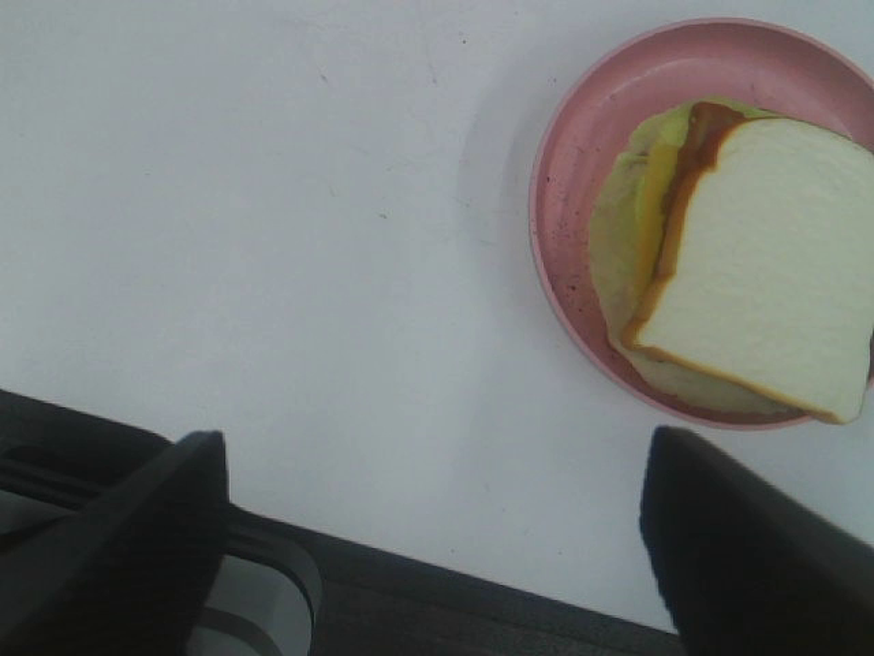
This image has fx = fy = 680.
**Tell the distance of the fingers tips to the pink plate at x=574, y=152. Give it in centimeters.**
28.1

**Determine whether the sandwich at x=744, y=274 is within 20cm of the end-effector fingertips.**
No

